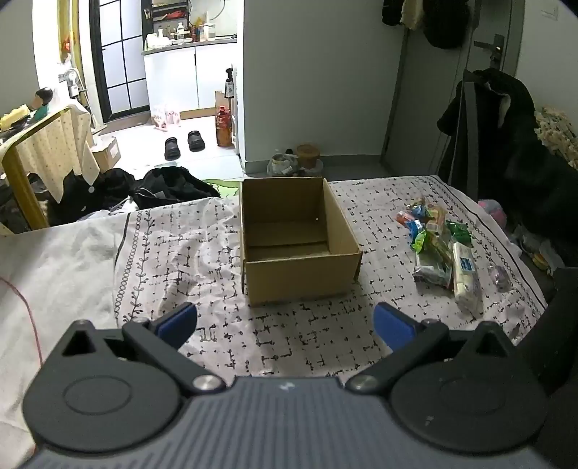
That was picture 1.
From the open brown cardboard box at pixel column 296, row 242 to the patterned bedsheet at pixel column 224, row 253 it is 131 millimetres.
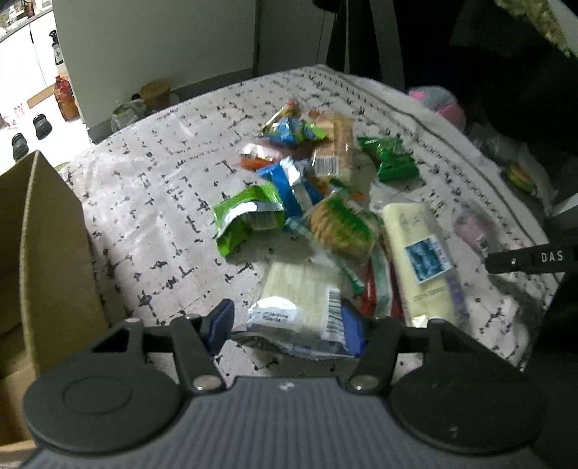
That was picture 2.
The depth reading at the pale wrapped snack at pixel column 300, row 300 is 143 millimetres.
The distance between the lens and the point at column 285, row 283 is 152 millimetres.
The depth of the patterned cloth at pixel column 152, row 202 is 225 millimetres.
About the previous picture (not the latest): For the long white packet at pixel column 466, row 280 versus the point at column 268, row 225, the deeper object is the point at column 268, row 225.
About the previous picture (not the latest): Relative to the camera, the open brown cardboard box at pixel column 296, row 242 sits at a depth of 484 millimetres.
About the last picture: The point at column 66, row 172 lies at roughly 238 millimetres from the camera.
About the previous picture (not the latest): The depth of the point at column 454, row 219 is 550 millimetres.
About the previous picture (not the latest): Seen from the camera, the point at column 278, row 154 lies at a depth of 1420 millimetres.
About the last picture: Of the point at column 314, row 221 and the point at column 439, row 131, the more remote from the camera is the point at column 439, row 131.
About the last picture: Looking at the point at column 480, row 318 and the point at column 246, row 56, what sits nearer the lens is the point at column 480, row 318.
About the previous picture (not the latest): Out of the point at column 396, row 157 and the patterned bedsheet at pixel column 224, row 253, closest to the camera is the patterned bedsheet at pixel column 224, row 253.
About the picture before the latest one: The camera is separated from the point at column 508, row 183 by 481 millimetres.
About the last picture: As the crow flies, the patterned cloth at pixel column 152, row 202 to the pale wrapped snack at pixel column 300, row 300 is 169 millimetres.
